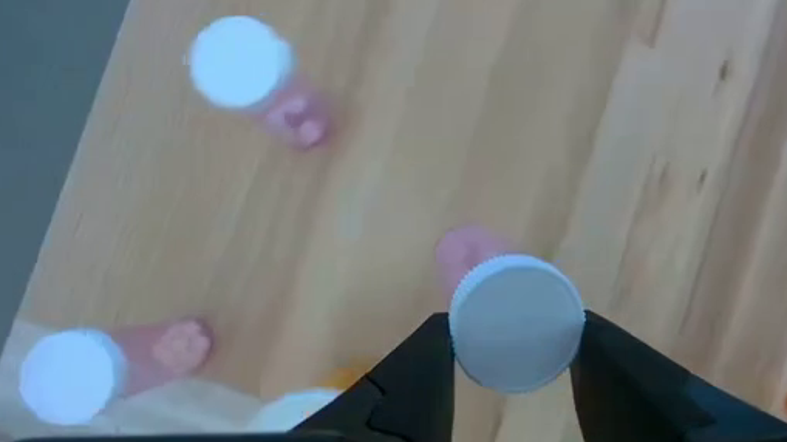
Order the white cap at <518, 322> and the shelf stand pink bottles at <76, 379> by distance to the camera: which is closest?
The nearer one is the white cap.

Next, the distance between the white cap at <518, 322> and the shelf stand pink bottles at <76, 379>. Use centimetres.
roughly 12.9 centimetres

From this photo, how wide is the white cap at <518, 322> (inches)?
About 1.0 inches.

